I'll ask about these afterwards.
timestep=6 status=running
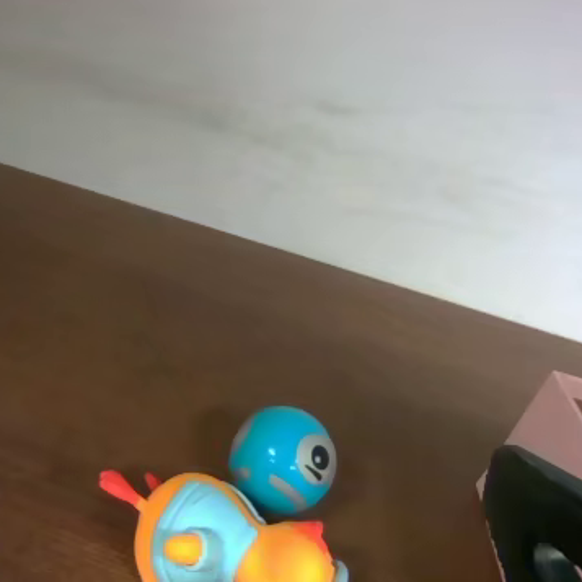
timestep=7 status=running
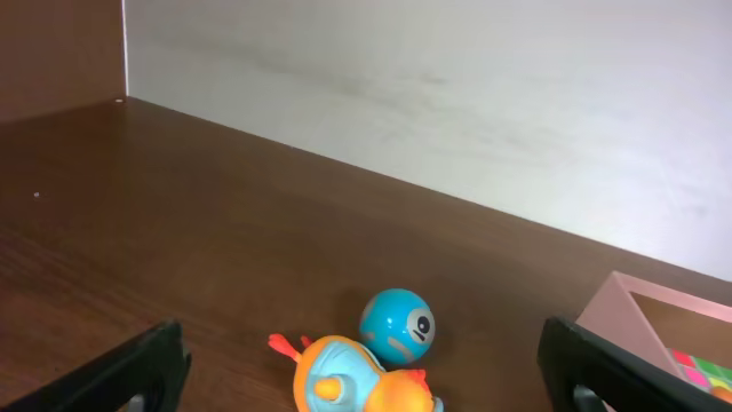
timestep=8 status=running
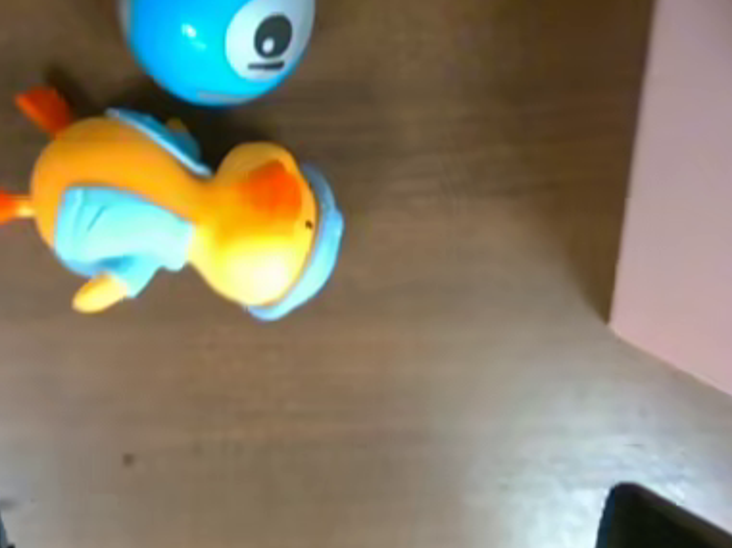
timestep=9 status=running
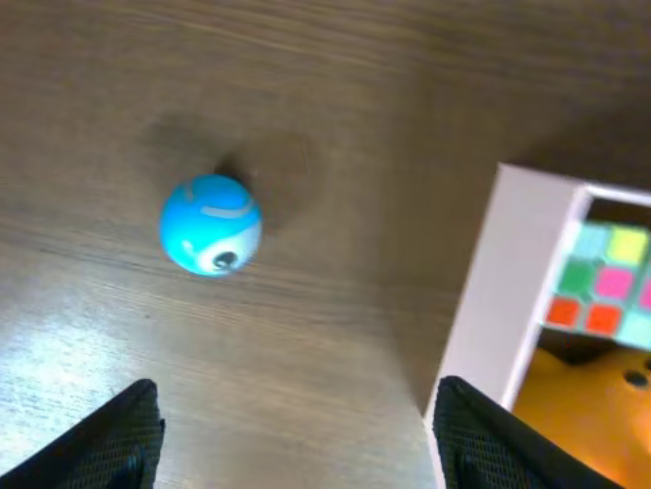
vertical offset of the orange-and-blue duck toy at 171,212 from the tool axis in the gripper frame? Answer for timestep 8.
0.011 m up
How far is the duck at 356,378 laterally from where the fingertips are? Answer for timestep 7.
0.006 m to the left
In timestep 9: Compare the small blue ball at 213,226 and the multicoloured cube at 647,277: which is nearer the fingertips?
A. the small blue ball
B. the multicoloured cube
A
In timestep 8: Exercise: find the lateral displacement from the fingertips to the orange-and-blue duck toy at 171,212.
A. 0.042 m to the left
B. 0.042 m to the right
A
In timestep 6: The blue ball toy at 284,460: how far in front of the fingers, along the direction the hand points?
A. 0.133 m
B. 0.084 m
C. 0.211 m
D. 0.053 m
A
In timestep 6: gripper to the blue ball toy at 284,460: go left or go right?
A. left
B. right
B
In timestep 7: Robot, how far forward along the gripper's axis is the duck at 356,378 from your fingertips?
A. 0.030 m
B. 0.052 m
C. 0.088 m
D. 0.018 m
C
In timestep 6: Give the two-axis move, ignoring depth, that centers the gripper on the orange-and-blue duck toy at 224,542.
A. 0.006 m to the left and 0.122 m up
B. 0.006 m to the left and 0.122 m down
B
